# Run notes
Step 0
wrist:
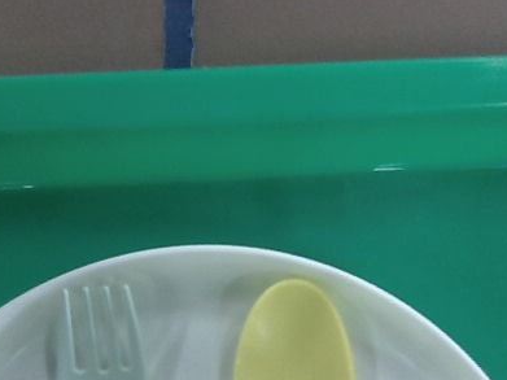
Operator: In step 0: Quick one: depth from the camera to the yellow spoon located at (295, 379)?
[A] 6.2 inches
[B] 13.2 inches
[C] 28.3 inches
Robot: A
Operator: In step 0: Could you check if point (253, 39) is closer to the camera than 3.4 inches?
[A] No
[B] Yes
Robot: A
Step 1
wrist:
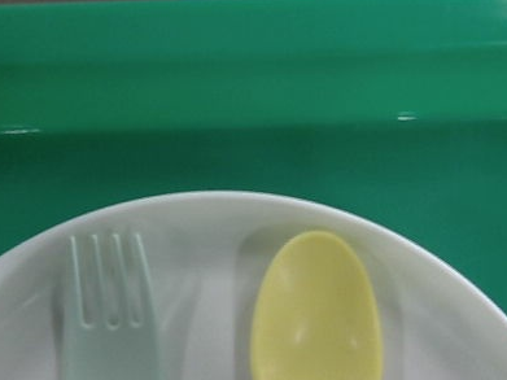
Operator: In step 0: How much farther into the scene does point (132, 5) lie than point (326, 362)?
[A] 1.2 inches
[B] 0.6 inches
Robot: A
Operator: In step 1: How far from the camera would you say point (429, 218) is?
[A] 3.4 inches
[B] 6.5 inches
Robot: B
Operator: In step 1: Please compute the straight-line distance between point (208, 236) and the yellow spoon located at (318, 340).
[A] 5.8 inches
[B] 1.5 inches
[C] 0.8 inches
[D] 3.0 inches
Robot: B
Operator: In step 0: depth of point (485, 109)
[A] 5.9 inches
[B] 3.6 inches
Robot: A
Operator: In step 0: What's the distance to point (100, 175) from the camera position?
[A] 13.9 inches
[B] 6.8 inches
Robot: B
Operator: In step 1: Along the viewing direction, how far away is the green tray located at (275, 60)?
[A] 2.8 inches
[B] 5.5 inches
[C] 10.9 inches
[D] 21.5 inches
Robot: B
